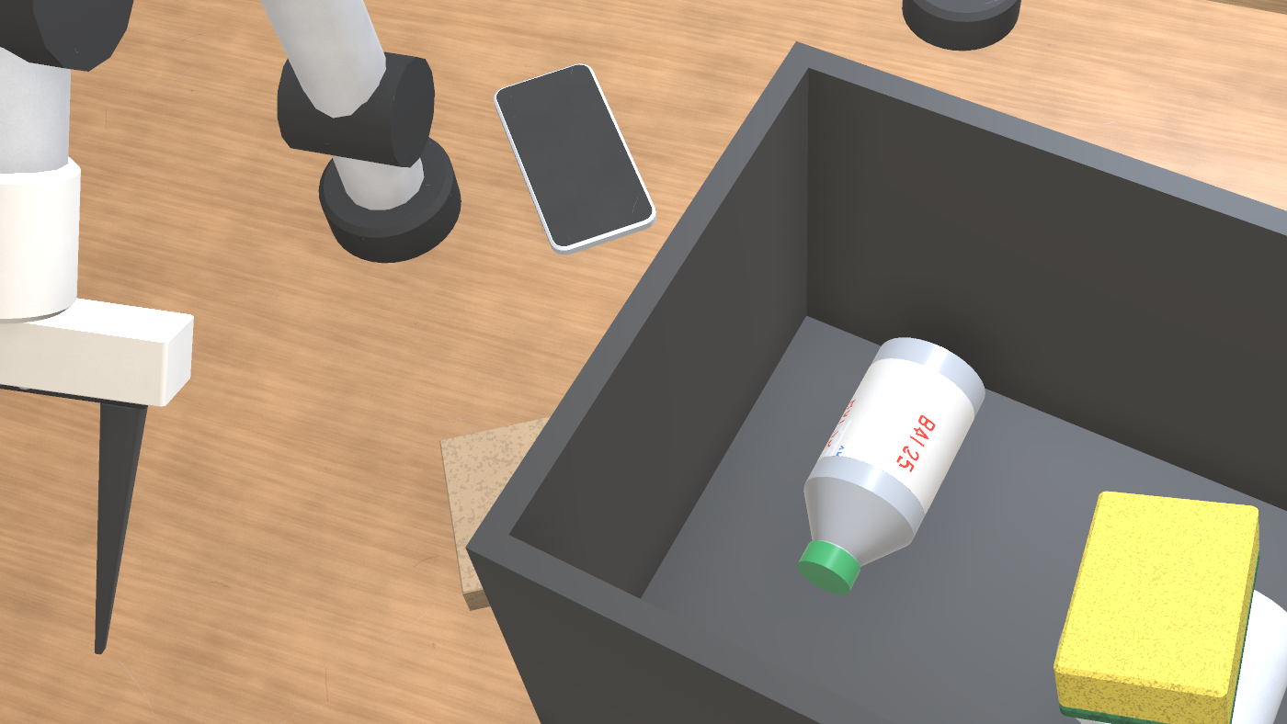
How far is the bottle at pixel [886, 458] from where the picture was taken?
(a) 810mm
(b) 370mm
Answer: (a) 810mm
whether the spot at pixel [640, 503] is farther from the viewer than the phone at pixel [574, 159]
(a) No
(b) Yes
Answer: (a) No
So how far away from us is the spot at pixel [1000, 541] in this picture?
(a) 849mm
(b) 1320mm
(c) 546mm
Answer: (a) 849mm
Which of the spot at pixel [914, 350] and the sponge at pixel [1159, 612] is the camera farther from?
(a) the spot at pixel [914, 350]
(b) the sponge at pixel [1159, 612]
Answer: (a) the spot at pixel [914, 350]
I'm wondering how far the bottle at pixel [886, 458] is from the sponge at pixel [1159, 612].
(a) 171mm
(b) 248mm
Answer: (a) 171mm
i need the depth for the spot at pixel [409, 617]
(a) 1878mm
(b) 8999mm
(c) 858mm
(d) 4111mm
Answer: (c) 858mm
From this vantage point, how far off is the spot at pixel [1127, 374]?
(a) 818mm
(b) 468mm
(c) 267mm
Answer: (a) 818mm
